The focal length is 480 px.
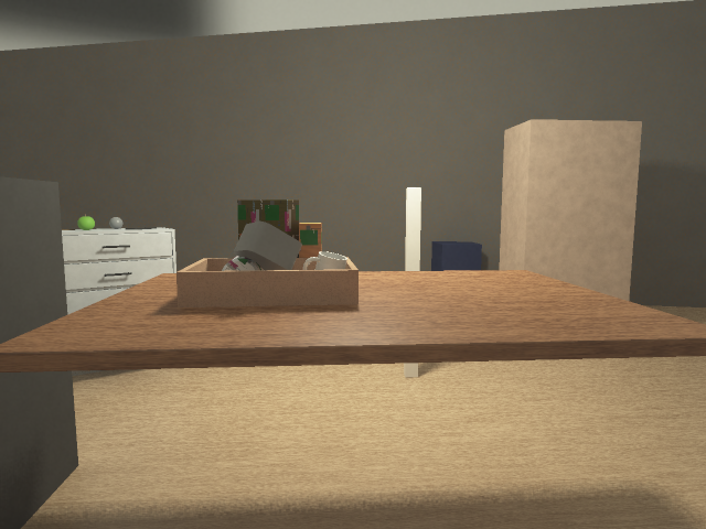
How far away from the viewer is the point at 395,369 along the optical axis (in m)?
2.500

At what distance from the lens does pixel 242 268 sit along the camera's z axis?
3.560ft

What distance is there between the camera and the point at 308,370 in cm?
248.1

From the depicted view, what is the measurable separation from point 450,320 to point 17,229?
1.150m

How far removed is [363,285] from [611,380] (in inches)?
68.04

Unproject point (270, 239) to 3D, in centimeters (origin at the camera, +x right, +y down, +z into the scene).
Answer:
(-18.3, -5.5, 106.0)

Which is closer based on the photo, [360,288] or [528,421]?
[360,288]

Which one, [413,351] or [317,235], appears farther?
[317,235]

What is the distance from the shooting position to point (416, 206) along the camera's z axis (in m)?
2.280

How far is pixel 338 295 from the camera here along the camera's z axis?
3.358ft

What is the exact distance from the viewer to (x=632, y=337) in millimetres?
770

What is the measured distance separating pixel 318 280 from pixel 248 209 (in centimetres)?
43.8

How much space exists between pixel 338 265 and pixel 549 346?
49.7cm

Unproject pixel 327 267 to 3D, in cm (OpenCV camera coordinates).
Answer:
(-5.9, 0.6, 108.2)

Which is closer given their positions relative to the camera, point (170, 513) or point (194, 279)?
point (194, 279)

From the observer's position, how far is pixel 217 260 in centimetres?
123.3

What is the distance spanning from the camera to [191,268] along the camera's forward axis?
105.9 centimetres
